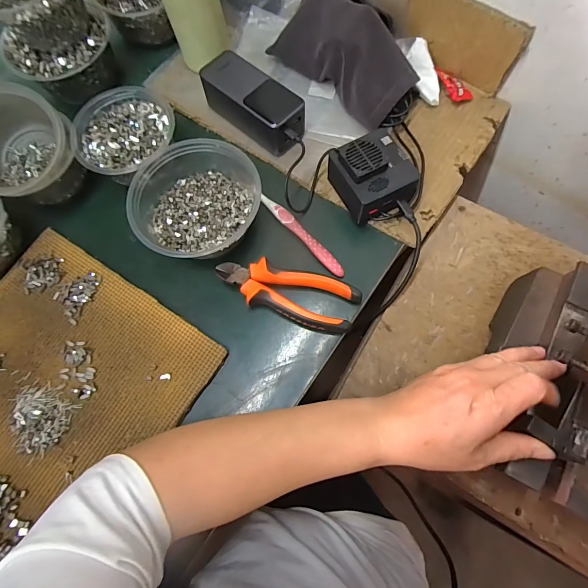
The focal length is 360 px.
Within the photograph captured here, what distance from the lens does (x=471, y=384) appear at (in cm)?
27.2

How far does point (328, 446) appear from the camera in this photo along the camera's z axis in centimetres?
27.2

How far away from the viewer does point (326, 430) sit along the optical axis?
279mm

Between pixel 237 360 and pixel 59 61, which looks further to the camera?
pixel 59 61

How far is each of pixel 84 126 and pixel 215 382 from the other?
0.323 metres

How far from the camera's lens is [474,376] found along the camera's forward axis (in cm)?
27.8

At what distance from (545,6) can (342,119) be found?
0.733ft

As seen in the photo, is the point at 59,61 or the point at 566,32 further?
the point at 59,61

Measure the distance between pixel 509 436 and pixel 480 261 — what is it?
209 mm

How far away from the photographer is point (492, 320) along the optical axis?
392 millimetres

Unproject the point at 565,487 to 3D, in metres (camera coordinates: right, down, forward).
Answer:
(0.219, 0.156, 0.288)

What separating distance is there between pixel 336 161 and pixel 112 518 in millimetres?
364

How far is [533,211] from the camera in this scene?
56.3cm

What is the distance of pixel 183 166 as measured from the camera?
0.412m

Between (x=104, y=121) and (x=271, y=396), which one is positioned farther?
(x=104, y=121)

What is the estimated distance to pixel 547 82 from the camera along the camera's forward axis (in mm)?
410

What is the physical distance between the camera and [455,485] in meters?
0.356

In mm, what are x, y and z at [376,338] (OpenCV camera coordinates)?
(92, 49, 395)

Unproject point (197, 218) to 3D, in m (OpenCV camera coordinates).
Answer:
(-0.110, -0.086, 0.404)

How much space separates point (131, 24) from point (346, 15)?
27.7cm

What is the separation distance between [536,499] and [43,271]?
56.1 centimetres

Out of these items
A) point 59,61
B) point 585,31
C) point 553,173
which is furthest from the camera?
point 553,173

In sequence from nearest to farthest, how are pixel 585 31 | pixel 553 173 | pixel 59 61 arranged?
pixel 585 31, pixel 59 61, pixel 553 173
